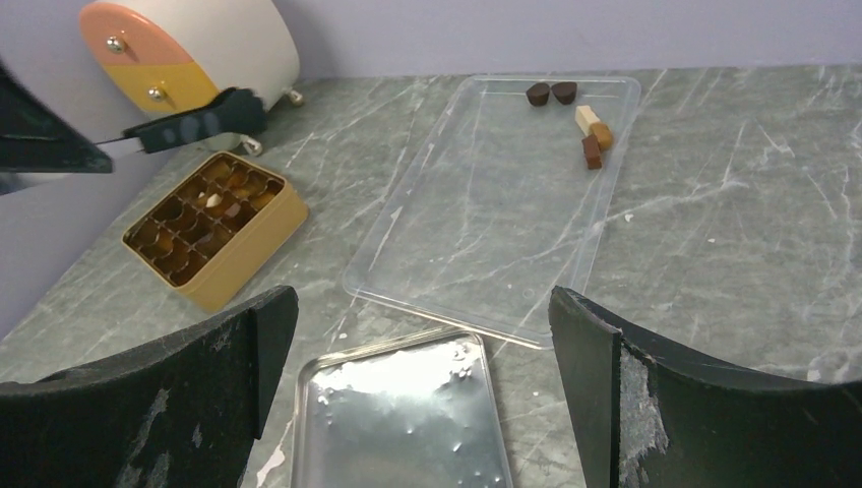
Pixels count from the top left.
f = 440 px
Which side of the image, right or left, is farther from the golden-tan rectangular compartment box located at (x=210, y=233)?
right
If this image were displayed mirrored, would the golden-tan rectangular compartment box located at (x=210, y=233) show up on the left or right half?
right
